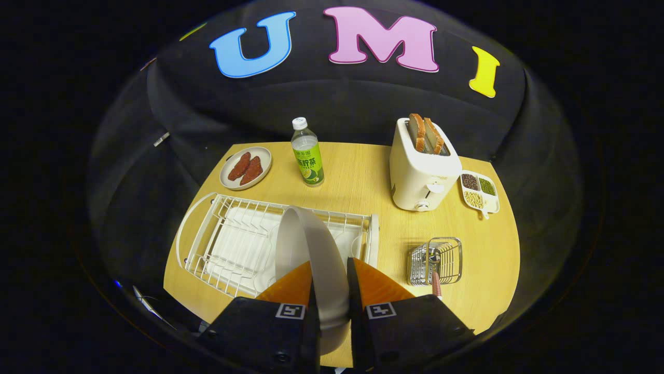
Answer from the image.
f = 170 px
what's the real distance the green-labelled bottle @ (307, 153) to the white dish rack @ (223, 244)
0.344 m

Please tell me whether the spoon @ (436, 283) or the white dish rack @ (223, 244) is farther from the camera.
the white dish rack

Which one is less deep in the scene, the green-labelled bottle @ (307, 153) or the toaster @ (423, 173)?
the toaster

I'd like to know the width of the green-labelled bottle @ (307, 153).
0.057 m

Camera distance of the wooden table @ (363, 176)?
0.477 m

